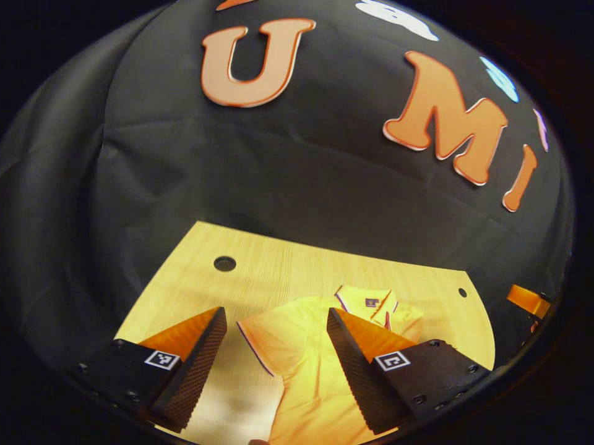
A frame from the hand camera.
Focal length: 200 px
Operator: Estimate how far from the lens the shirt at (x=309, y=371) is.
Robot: 247 millimeters.
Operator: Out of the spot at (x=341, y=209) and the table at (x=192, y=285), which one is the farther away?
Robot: The spot at (x=341, y=209).
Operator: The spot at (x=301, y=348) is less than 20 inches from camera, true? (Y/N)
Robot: Y.
